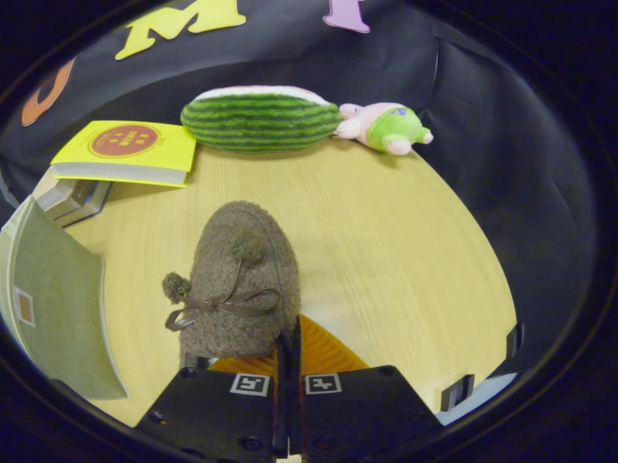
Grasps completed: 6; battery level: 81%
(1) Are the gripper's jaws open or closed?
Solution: Nearly closed
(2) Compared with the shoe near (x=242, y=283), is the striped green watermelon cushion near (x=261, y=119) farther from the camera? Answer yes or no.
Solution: yes
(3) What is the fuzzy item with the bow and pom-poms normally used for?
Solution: It is normally worn on a foot.
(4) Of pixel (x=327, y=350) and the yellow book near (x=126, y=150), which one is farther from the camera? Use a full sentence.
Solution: Of the yellow book near (x=126, y=150) and pixel (x=327, y=350), the one with the larger depth is the yellow book near (x=126, y=150).
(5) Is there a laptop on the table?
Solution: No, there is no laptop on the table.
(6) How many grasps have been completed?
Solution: 6 grasps
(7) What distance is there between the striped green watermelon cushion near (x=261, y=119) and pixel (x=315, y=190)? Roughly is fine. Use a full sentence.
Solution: The striped green watermelon cushion near (x=261, y=119) and pixel (x=315, y=190) sit about 16 cm from each other.
